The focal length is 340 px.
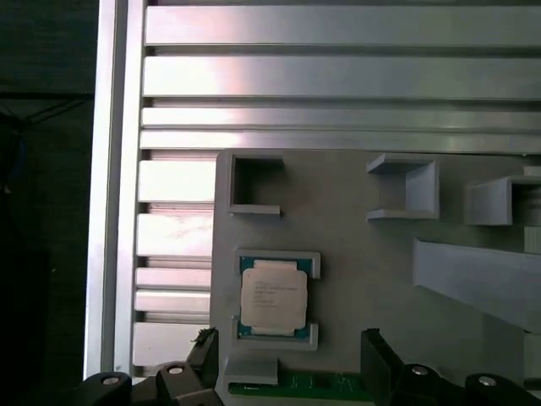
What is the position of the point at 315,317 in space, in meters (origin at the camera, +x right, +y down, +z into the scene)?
(0.033, 0.077, 0.234)

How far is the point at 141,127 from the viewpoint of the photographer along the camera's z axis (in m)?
0.254

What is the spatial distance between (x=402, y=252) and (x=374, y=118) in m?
0.098

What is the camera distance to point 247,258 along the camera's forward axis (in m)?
0.225

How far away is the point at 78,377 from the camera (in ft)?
3.535

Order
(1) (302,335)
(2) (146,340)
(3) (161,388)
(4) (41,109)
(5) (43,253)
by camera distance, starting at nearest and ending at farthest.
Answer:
(3) (161,388) → (1) (302,335) → (2) (146,340) → (4) (41,109) → (5) (43,253)

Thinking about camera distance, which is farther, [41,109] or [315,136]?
[41,109]

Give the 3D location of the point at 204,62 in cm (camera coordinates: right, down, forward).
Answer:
(-4.8, -10.9, 25.1)

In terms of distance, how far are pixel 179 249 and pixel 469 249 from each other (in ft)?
0.606

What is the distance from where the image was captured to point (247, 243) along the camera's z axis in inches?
9.36

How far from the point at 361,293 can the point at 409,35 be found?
19.1 centimetres

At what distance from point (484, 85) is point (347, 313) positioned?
193 millimetres

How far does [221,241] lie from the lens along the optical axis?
9.39 inches

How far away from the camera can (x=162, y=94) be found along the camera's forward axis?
252 millimetres

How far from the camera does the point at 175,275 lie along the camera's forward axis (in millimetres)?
246

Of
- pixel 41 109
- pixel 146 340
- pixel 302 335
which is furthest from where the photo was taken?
pixel 41 109

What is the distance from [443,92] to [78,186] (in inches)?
45.35

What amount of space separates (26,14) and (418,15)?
141.8 cm

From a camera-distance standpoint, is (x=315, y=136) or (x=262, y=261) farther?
(x=315, y=136)

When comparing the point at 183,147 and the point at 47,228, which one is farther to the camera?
the point at 47,228

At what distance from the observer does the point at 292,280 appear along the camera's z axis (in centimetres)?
22.0

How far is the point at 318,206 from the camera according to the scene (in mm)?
237

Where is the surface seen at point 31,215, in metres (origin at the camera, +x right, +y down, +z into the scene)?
(-0.791, 0.029, 1.107)
